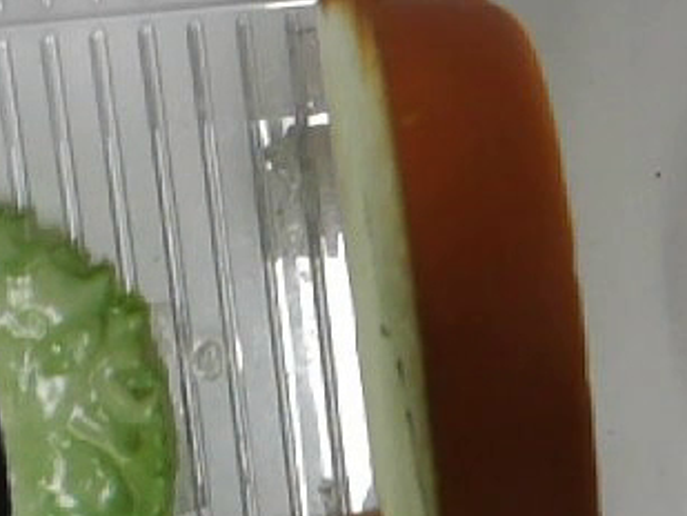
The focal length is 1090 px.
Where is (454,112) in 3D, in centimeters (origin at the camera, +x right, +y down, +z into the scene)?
(1.2, -1.6, 11.7)

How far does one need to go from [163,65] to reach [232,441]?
89 mm

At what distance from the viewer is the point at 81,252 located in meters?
0.261

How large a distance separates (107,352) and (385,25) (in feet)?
0.500

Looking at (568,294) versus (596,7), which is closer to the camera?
(568,294)

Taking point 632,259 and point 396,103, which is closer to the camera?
point 396,103

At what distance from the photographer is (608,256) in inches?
9.80

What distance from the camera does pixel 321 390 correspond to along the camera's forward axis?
261 mm

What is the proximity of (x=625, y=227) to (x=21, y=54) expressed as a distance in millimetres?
143

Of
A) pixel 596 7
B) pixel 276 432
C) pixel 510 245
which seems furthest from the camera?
pixel 276 432

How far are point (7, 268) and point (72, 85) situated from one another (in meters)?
0.043

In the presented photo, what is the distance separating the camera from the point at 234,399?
0.865 feet

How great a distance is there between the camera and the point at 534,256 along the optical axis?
11.6cm

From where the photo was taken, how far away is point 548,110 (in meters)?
0.124

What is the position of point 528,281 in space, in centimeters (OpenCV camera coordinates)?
(2.0, 0.3, 11.6)

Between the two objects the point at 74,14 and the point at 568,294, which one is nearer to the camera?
the point at 568,294

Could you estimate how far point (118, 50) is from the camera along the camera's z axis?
9.92 inches

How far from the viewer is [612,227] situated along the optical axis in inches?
9.74

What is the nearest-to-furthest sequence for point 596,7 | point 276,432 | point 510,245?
point 510,245 → point 596,7 → point 276,432

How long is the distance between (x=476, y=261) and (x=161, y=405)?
0.160m

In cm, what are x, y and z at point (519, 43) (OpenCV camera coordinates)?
(2.1, -2.5, 12.6)

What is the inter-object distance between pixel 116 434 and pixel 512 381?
0.163 meters

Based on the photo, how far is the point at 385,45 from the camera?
123 millimetres
